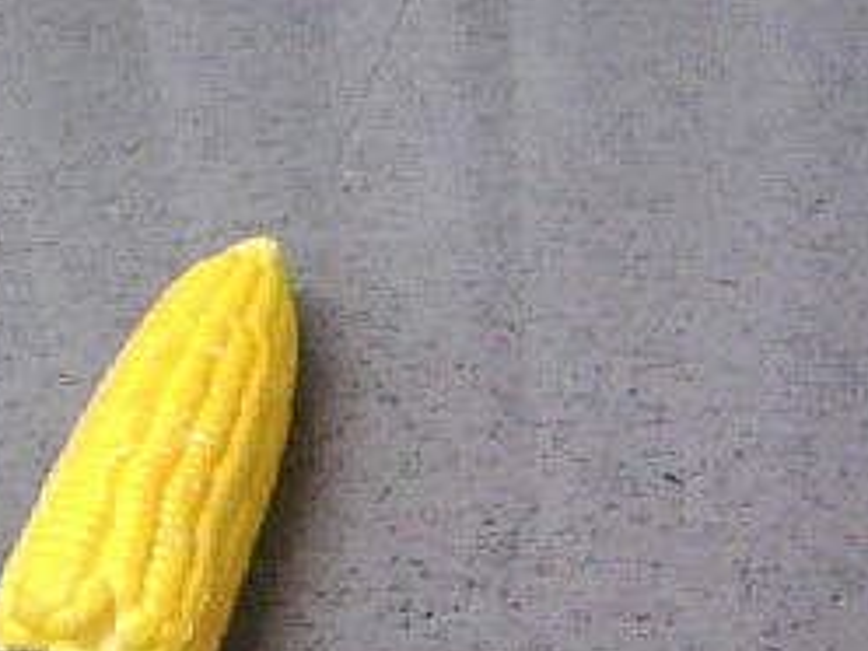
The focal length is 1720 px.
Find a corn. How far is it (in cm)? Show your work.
Location: (124, 575)
Endpoints: (71, 438), (257, 527)
Size in the image = √((257 - 71)² + (527 - 438)²) = 206 px
True size ≈ 4.7 cm
Distance = focal length × true size / size in the image = 1720 × 4.7 / 206 = 39.2 cm
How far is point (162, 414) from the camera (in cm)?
40.2
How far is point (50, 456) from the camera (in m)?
0.465
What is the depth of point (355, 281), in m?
0.534
